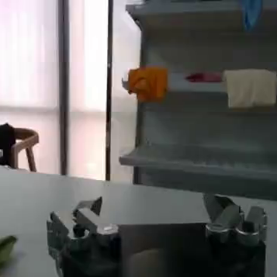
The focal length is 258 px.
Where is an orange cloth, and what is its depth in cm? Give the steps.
Pixel: (147, 81)
Edge pixels: (126, 84), (167, 84)
Size in the image = 167 - 126 = 41 px
Physical size ≈ 18.9 cm
Depth = focal length × physical size / size in the image = 258 × 18.9 / 41 = 118.9 cm
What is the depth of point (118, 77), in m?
1.210
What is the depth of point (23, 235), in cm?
40.9
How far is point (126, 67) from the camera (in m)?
1.296
